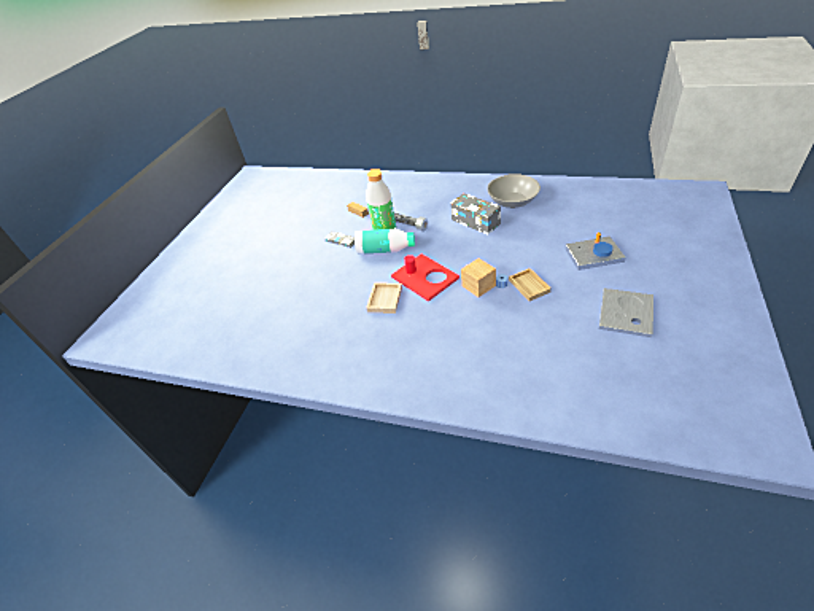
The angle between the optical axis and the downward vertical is 46 deg.
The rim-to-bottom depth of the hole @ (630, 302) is 4 millimeters.
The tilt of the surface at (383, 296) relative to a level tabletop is 1 deg.
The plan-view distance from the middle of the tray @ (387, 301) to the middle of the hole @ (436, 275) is 113 millimeters.
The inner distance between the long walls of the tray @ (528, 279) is 40 millimeters.
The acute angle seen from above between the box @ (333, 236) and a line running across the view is 29 deg.
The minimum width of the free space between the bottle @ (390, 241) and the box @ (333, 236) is 16 millimeters.
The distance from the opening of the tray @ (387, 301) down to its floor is 8 millimeters.
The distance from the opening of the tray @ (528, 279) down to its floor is 8 millimeters.
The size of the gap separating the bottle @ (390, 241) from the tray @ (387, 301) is 94 millimeters.
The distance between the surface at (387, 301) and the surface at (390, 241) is 151 millimeters.
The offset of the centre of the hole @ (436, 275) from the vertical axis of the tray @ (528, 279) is 182 millimeters.
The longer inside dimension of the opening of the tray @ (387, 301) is 62 millimeters.
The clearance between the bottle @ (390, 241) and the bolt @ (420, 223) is 38 millimeters.
